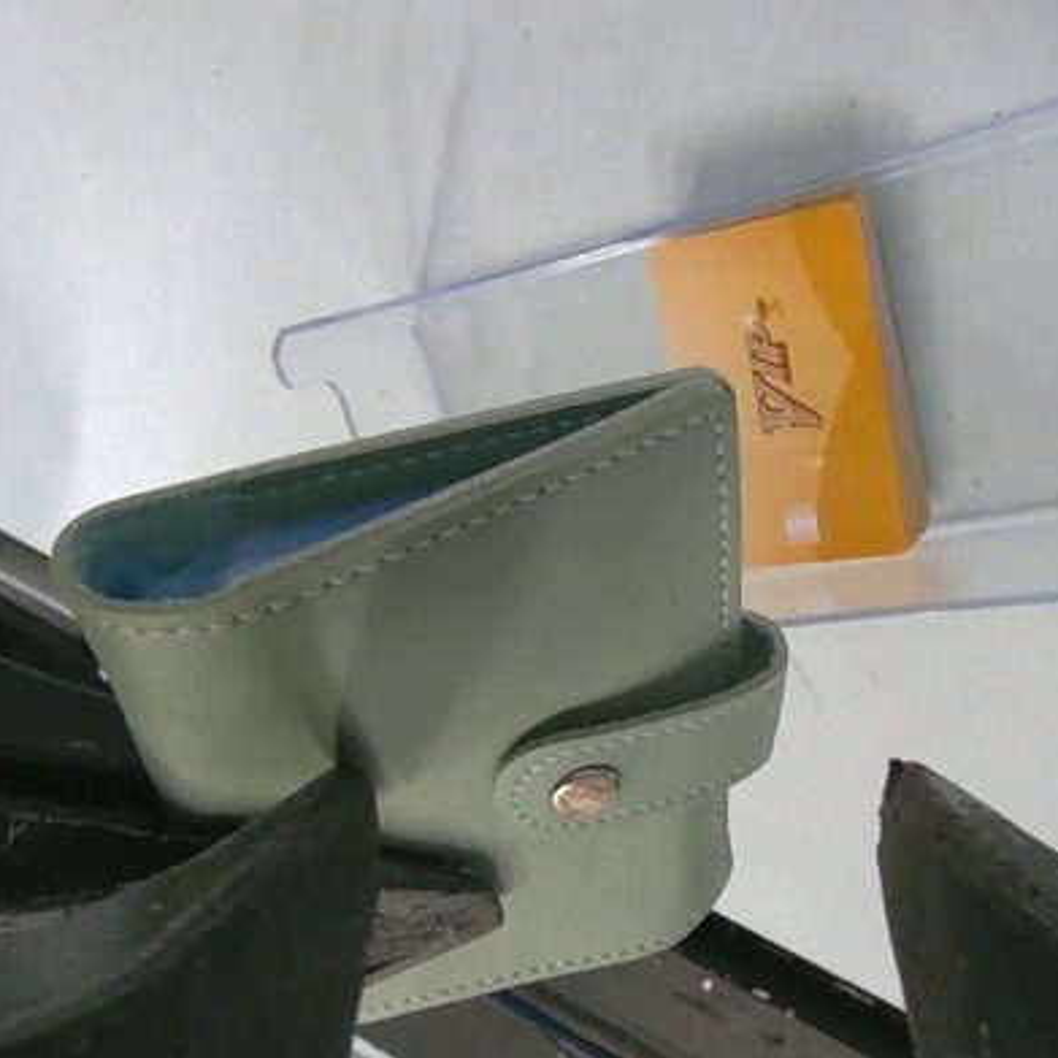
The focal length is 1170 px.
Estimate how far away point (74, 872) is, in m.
0.133
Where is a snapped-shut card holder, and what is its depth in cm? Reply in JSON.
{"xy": [426, 607], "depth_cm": 12.5}
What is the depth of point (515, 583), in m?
0.129
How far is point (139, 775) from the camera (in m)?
0.147
